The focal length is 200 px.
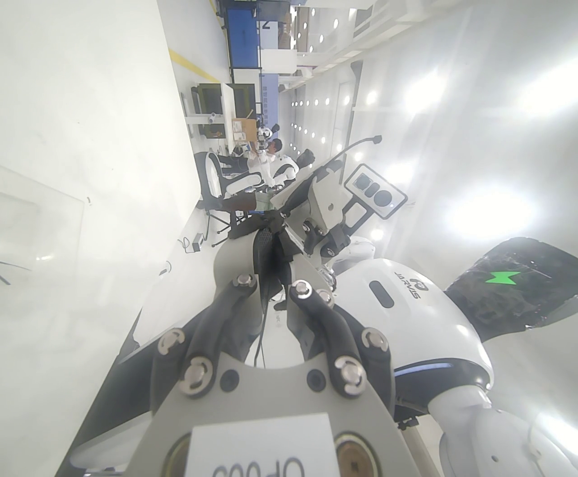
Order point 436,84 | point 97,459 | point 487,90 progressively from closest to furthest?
1. point 97,459
2. point 487,90
3. point 436,84

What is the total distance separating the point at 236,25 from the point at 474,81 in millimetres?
4565

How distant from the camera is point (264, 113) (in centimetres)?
600.4

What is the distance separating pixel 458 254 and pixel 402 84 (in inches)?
136.35

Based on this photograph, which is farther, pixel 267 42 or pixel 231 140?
pixel 267 42

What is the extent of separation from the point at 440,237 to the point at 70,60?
15.209ft

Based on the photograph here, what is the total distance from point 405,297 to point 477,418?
0.606 ft

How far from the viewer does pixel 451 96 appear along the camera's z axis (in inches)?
128.46

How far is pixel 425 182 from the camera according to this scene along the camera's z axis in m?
3.831

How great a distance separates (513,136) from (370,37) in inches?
137.44

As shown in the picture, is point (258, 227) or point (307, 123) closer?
point (258, 227)

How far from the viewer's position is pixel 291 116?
6454mm

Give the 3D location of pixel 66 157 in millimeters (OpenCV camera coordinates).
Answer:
(-265, -99, 253)

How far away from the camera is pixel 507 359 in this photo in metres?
2.567

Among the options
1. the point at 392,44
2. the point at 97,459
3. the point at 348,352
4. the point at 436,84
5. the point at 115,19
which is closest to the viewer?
the point at 348,352

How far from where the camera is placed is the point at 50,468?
21.3 centimetres

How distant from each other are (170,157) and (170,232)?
0.687 ft

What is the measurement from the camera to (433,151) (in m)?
3.628

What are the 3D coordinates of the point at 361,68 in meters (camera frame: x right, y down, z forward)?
(2.076, -4.164, 4.996)

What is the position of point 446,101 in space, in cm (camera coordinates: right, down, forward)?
(280.1, -224.2, 334.6)

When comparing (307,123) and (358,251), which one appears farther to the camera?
(307,123)

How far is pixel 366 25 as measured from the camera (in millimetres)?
4344

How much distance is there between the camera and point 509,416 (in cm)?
29.1
